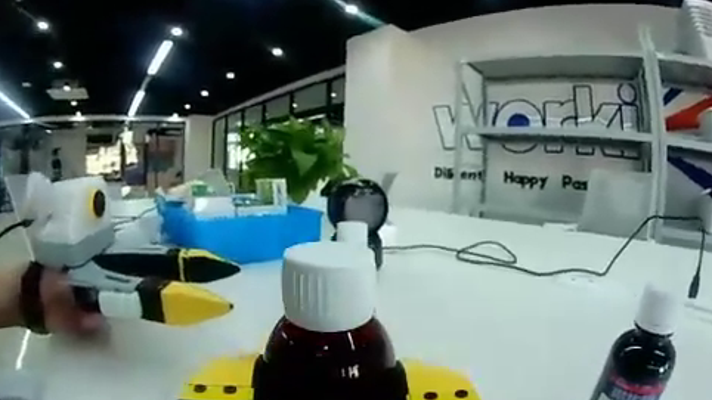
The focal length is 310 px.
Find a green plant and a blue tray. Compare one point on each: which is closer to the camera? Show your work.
Green plant: at (293, 149), depth ≈ 77.3 cm
Blue tray: at (247, 238), depth ≈ 47.5 cm
Comparison: 47.5 < 77.3
Answer: blue tray
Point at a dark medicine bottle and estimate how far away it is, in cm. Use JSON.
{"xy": [330, 352], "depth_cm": 8.6}
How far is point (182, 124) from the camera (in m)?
5.72
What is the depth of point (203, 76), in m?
4.81
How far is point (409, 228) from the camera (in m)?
0.80
